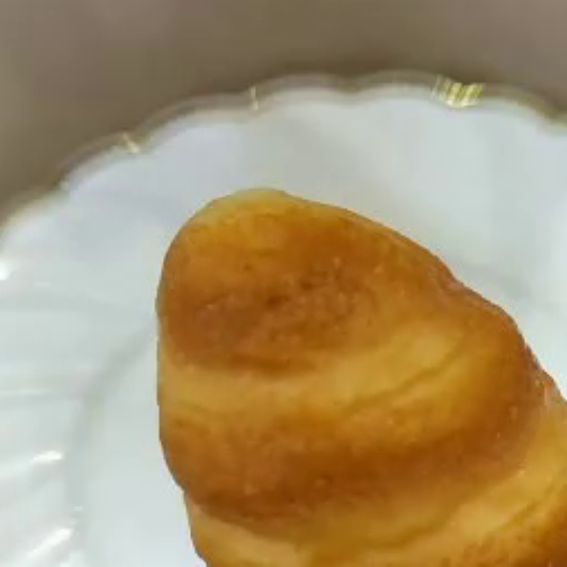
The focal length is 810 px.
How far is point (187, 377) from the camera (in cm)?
9.1
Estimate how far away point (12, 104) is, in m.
0.147
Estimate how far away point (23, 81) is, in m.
0.145
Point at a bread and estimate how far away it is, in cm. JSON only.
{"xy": [379, 460], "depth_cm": 8.7}
